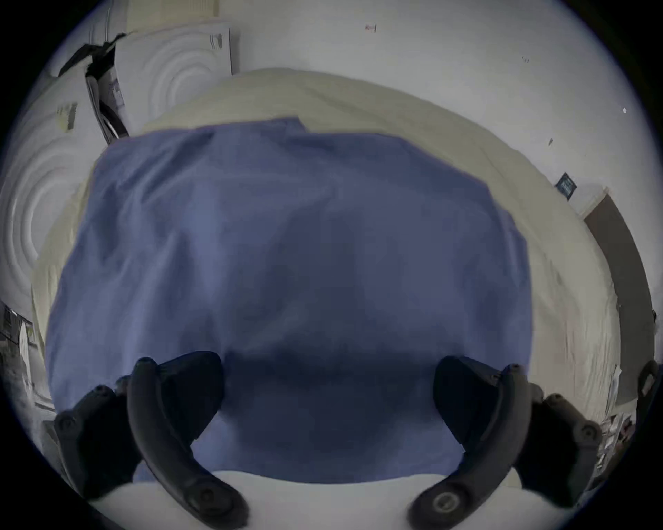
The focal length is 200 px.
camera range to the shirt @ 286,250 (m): 0.118
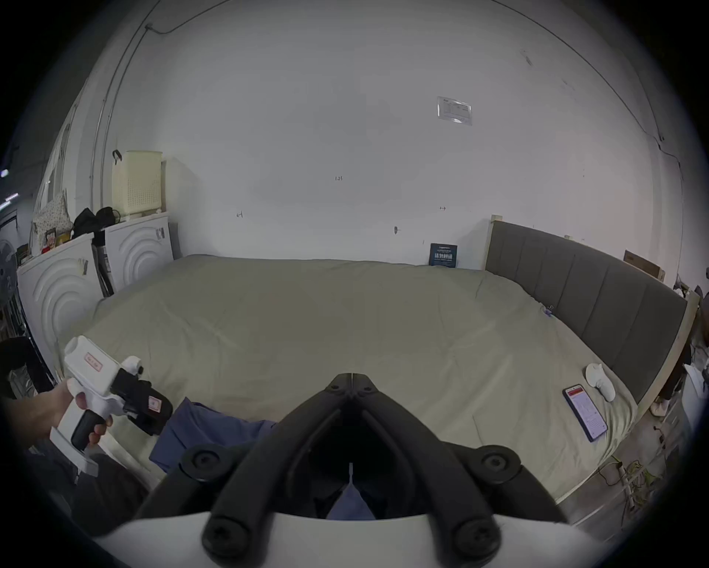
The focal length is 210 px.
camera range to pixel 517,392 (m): 0.313
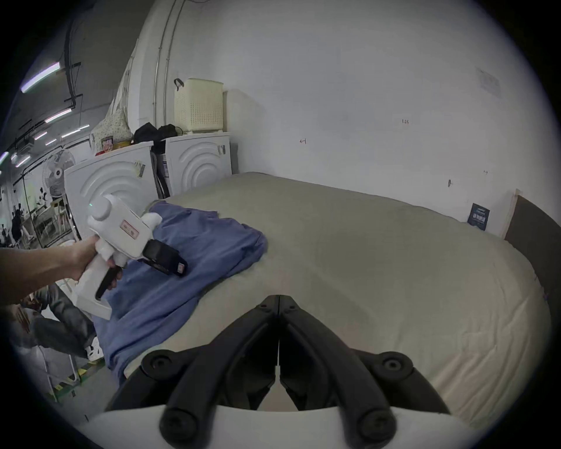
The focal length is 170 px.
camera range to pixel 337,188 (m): 0.906
